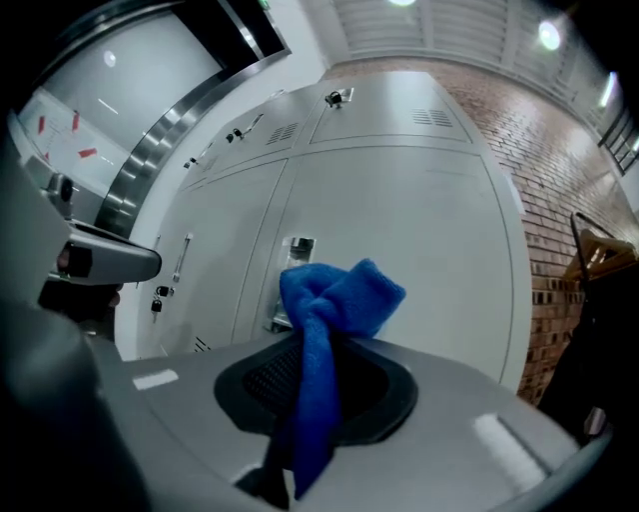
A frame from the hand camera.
The cloth near (x=335, y=300) lies at roughly 3.8 in from the camera.
The point at (x=214, y=155) lies at roughly 15.8 in from the camera.
The point at (x=275, y=325) lies at roughly 5.7 in from the camera.
The point at (x=297, y=198) lies at roughly 7.5 in from the camera.
The point at (x=217, y=250) lies at roughly 8.6 in from the camera.
The point at (x=367, y=248) lies at roughly 5.5 in from the camera.
The scene depth at the point at (x=239, y=219) is 8.6 in.
From the lens, the point at (x=213, y=259) is about 8.5 in away.
